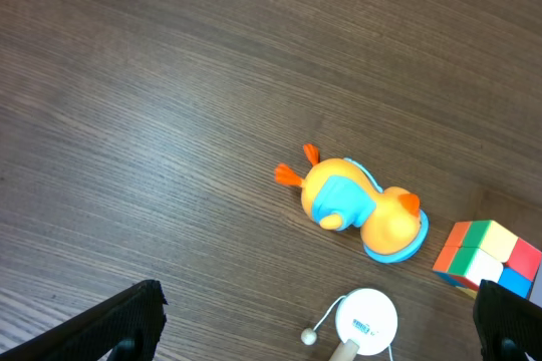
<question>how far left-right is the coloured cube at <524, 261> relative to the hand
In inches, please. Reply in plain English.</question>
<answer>Measured sideways from the fingers, the position of the coloured cube at <524, 261> is 6.0 inches to the right.</answer>
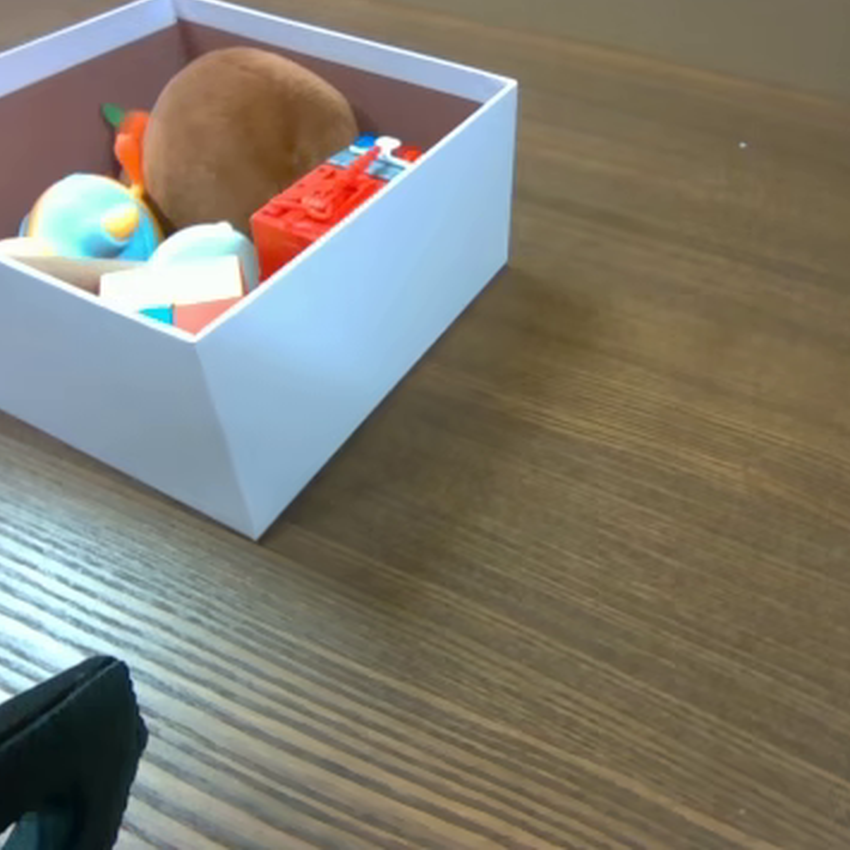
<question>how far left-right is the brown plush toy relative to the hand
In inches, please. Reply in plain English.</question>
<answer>Measured sideways from the fingers, the position of the brown plush toy is 4.3 inches to the left.</answer>
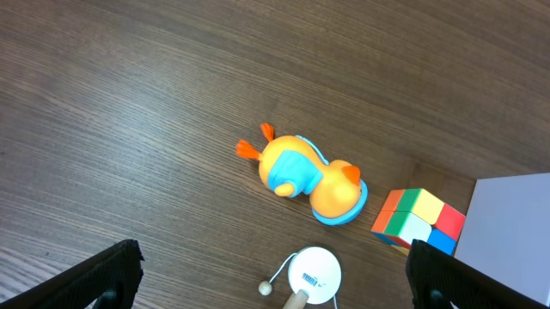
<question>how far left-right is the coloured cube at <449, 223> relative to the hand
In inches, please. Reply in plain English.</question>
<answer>Measured sideways from the fingers, the position of the coloured cube at <449, 223> is 6.0 inches to the right.</answer>
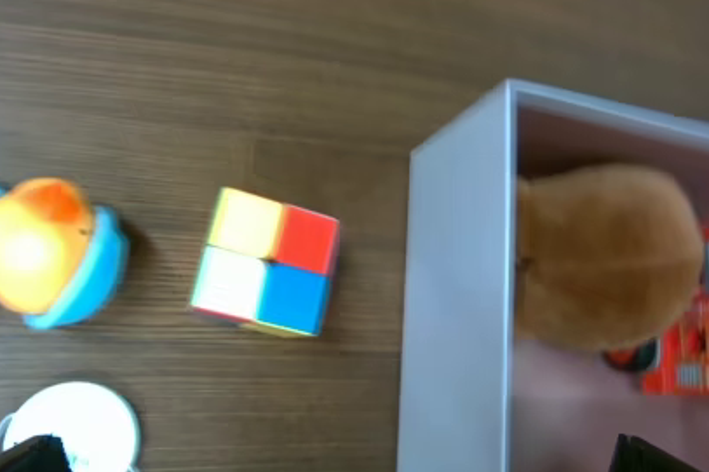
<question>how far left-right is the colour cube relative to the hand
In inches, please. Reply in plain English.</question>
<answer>Measured sideways from the fingers, the position of the colour cube is 1.2 inches to the left.</answer>
